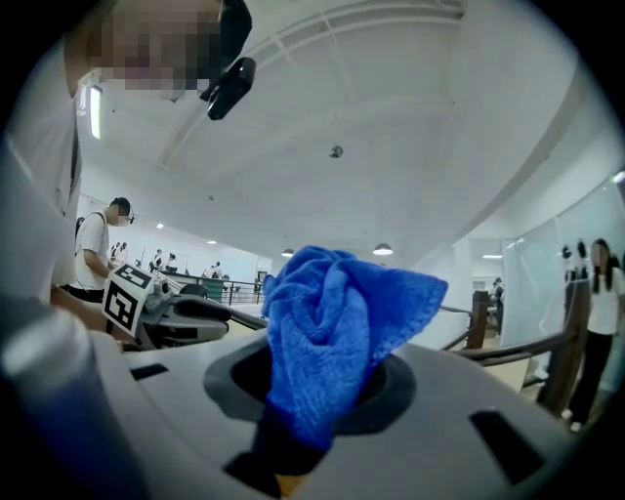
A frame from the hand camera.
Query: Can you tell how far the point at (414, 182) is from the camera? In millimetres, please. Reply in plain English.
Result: From where the picture was taken, the point at (414, 182) is about 2555 mm away.
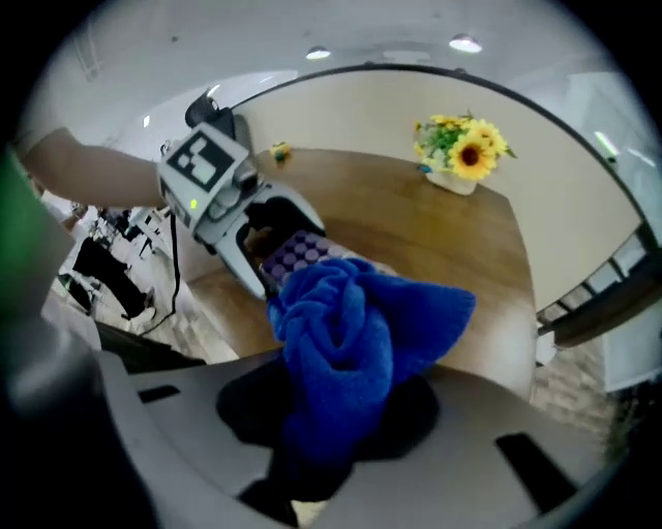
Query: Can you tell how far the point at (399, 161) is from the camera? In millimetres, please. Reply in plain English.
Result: From where the picture was taken, the point at (399, 161) is about 404 mm away.
